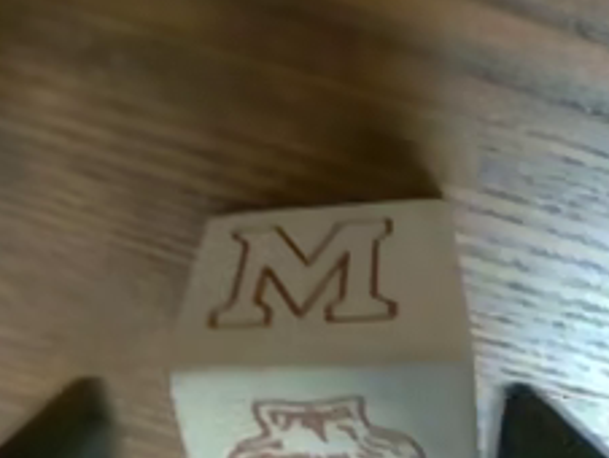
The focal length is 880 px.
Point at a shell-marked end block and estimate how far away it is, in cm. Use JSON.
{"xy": [324, 394], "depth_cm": 8.5}
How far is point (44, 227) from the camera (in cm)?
11.7
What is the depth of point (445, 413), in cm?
8.5
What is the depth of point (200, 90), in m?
0.107
